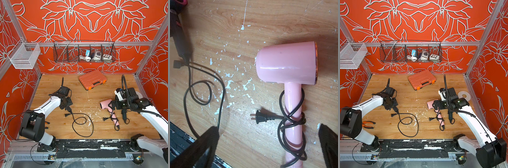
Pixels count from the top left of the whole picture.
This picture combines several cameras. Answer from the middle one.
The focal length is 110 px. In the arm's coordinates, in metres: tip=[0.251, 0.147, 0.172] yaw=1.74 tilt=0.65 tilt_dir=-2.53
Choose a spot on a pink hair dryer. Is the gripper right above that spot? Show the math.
Pink hair dryer: at (288, 64)
Going straight down, the gripper lands at: (288, 107)
Gap right in the picture ≈ 0.004 m
Gap up in the picture ≈ 0.071 m
Picture right, in the arm's axes = (cos(yaw), sin(yaw)) = (cos(1.74), sin(1.74)) = (-0.168, 0.986)
Picture up, in the arm's axes = (-sin(yaw), cos(yaw)) = (-0.986, -0.168)
Move = gap right × picture right + gap up × picture up = 0.004 × (-0.168, 0.986) + 0.071 × (-0.986, -0.168) = (-0.071, -0.008) m
New position = tip + move = (0.251, 0.147) + (-0.071, -0.008) = (0.180, 0.139) m
Distance to move = √((-0.071)² + (-0.008)²) = 0.071 m
Lined up (within 0.02 m)? 0.071 ≥ 0.02, so no
